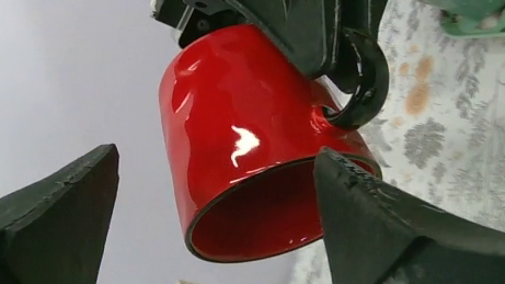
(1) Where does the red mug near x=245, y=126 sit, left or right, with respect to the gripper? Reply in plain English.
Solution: For alignment with the red mug near x=245, y=126, the direction of travel is right.
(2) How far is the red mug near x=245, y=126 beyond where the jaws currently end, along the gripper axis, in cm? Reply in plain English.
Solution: The forward offset of the red mug near x=245, y=126 from the gripper's fingertips along the gripper's pointing direction is 1.8 cm.
